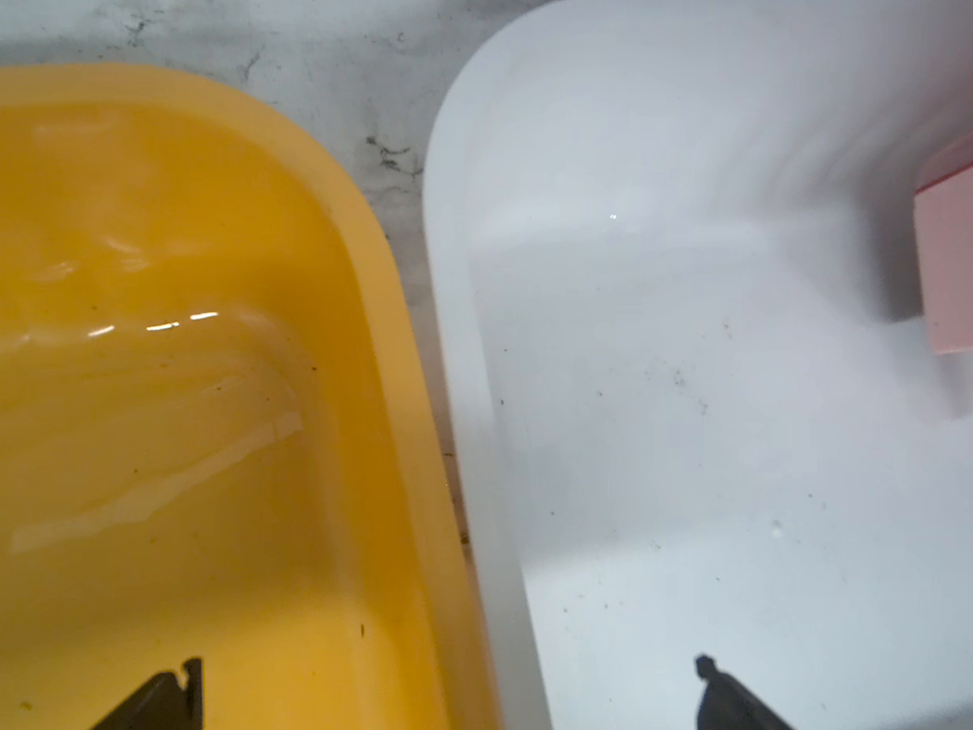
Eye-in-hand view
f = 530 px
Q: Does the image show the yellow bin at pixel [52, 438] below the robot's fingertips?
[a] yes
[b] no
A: b
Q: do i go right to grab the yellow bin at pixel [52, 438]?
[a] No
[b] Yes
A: a
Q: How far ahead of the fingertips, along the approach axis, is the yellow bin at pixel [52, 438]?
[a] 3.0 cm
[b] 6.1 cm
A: b
